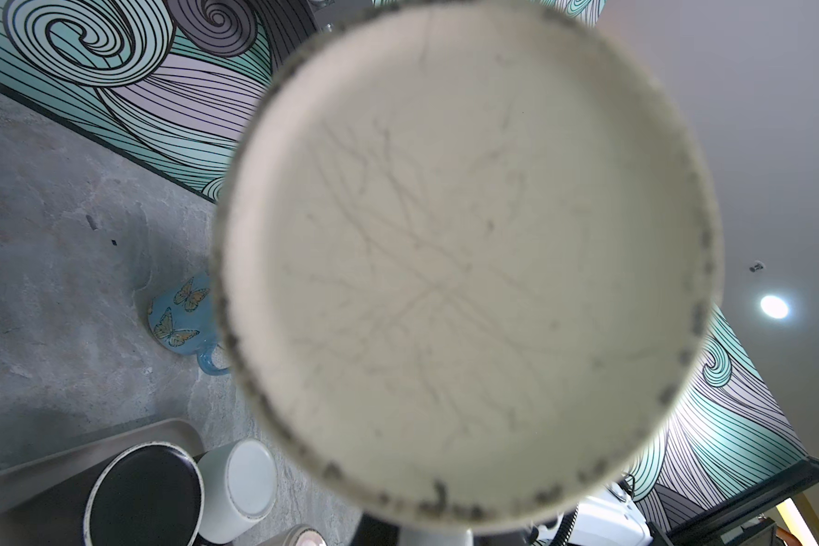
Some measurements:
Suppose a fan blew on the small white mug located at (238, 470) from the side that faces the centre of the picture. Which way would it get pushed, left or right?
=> left
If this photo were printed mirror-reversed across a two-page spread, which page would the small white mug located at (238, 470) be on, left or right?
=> right
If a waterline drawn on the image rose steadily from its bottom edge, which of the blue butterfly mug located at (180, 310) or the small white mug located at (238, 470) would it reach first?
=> the small white mug
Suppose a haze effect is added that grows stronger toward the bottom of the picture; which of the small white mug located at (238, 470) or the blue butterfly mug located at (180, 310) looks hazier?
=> the small white mug
